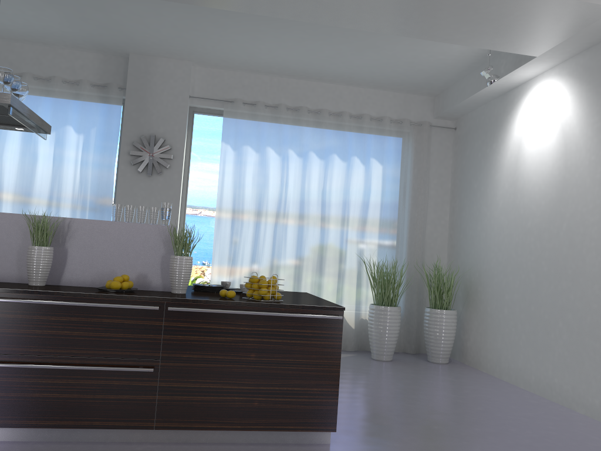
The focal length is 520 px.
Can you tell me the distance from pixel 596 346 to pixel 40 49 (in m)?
6.74

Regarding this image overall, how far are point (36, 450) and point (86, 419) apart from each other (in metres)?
0.28

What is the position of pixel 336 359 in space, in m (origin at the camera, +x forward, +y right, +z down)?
(3.22, 0.22, 0.83)

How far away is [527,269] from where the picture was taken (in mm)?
5309

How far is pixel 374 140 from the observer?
698 cm

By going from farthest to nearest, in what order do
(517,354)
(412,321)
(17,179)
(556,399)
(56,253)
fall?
(412,321), (17,179), (517,354), (556,399), (56,253)

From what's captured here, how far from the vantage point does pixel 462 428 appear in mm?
3747

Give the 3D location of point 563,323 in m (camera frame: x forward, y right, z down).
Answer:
(4.71, 2.38, 0.89)

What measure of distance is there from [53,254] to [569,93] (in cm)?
463

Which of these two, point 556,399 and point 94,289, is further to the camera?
point 556,399

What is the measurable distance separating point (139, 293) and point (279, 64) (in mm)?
4045

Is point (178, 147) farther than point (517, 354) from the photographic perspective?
Yes

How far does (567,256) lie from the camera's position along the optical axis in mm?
4738

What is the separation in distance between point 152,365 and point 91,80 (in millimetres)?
4602

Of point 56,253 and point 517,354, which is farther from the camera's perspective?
point 517,354

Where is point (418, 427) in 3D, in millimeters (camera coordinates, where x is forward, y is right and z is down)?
(3716, 844, 1440)

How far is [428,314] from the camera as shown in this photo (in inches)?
250

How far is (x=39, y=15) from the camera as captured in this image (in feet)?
18.0

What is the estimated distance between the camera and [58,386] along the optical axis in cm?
293

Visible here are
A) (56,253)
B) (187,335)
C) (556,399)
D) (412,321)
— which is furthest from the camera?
(412,321)

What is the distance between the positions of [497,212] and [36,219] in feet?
15.6

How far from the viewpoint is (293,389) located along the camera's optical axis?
317 cm

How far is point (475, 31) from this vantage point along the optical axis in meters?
4.50
